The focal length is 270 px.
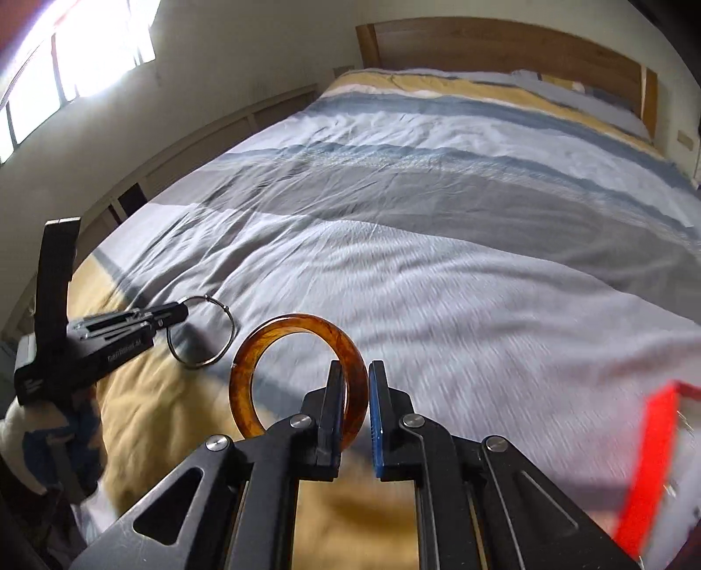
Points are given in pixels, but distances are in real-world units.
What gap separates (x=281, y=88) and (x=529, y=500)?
1.992 m

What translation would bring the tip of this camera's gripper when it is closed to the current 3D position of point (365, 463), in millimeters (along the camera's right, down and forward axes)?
(4, 58, 6)

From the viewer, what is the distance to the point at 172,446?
5.95 inches

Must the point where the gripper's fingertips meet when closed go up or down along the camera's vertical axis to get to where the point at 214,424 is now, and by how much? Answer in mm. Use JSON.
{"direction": "down", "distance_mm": 55}

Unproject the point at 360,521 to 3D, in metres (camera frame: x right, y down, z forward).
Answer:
(0.002, 0.122, 0.111)

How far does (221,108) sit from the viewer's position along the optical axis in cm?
105.4

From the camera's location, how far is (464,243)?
0.772ft

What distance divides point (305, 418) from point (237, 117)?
1.675 m

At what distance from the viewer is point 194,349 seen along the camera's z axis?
0.211 m

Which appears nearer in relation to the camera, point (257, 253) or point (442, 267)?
point (442, 267)

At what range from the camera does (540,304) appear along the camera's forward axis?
17.9 cm

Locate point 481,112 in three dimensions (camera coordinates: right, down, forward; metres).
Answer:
(0.372, -0.557, 0.601)

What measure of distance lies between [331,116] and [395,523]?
961 millimetres

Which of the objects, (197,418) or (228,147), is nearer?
(197,418)

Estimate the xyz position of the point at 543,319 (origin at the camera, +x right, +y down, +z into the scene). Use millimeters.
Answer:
(142, 16, 170)

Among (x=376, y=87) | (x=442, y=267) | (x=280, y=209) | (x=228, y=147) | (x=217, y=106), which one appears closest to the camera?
(x=442, y=267)

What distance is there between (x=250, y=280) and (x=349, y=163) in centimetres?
27.0

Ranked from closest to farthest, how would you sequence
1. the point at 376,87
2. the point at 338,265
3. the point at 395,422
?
the point at 395,422 → the point at 338,265 → the point at 376,87

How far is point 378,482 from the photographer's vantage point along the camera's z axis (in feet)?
0.415

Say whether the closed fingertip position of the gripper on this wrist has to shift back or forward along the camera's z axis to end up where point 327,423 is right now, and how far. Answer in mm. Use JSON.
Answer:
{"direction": "back", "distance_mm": 53}

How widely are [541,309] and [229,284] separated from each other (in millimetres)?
288

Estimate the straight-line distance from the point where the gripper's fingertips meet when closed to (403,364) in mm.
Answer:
52

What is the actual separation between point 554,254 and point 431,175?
0.199 metres

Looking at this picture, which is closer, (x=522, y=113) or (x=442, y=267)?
(x=442, y=267)

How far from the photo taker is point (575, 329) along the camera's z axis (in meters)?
0.158

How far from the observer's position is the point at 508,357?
0.159 m

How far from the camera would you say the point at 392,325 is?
19.2 centimetres
